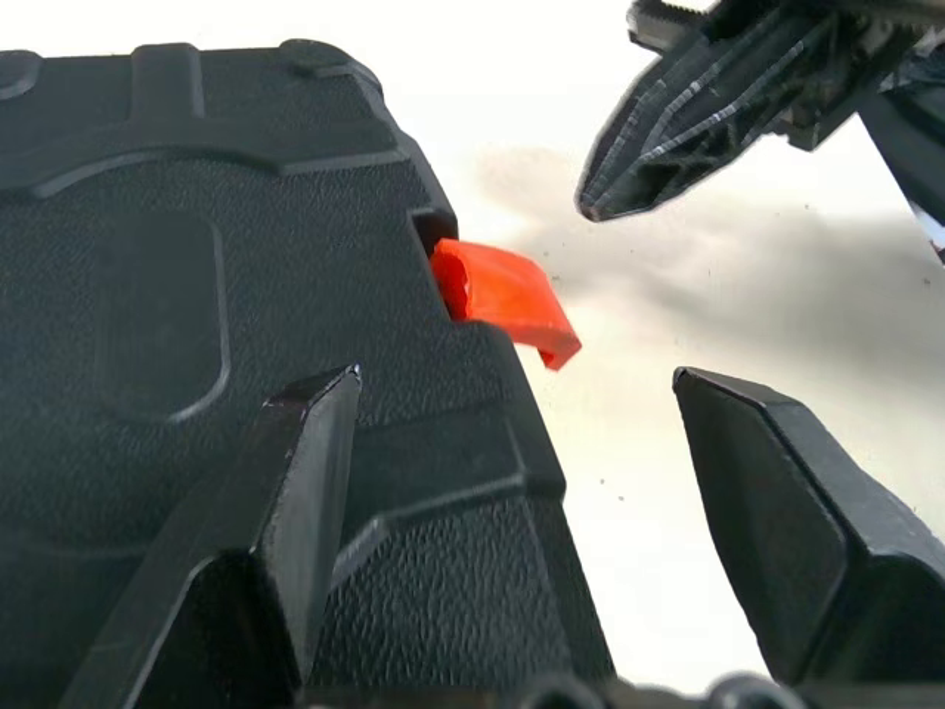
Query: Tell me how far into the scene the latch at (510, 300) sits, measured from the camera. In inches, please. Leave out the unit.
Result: 5.2
